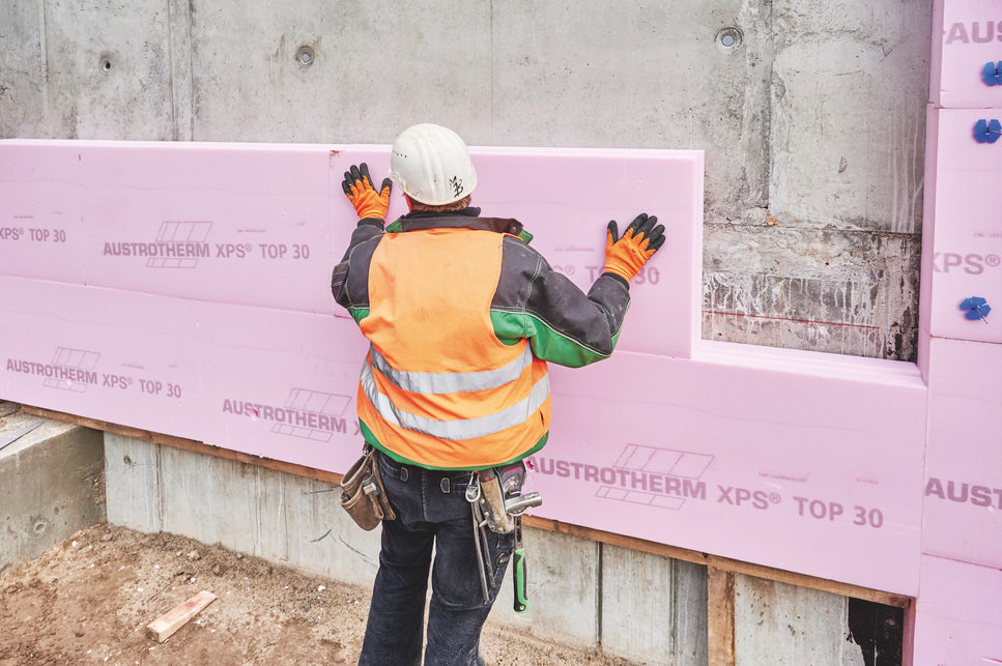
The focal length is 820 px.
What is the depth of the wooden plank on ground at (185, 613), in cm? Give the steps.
Opposite edges: (151, 638), (211, 592)
Real size ≈ 32.6 cm
Size in pixels = √((211 − 151)² + (638 − 592)²) = 76 px
Depth = focal length × real size / size in pixels = 820 × 32.6 / 76 = 351.7 cm
